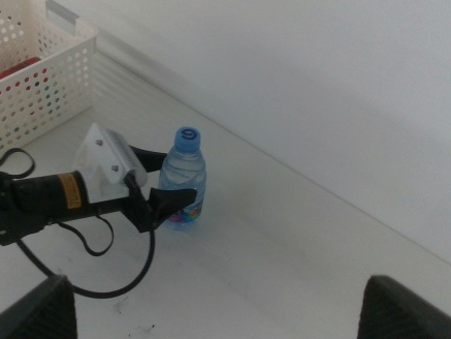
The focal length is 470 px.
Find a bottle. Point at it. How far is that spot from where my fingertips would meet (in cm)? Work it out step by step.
Where the fingertips would meet: at (218, 310), depth ≈ 11.9 cm
Bottle: at (184, 181), depth ≈ 58.7 cm
Forward = object depth - fingertip depth = 58.7 - 11.9 = 46.8 cm
Right of the fingertips ≈ -1.8 cm
Down from the fingertips ≈ -3.7 cm
Straight-line distance = √(forward² + right² + down²) = √(46.8² + (-1.8)² + (-3.7)²) = 47.0 cm
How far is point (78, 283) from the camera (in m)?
0.61
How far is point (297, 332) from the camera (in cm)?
60.7
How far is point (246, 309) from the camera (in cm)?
62.0
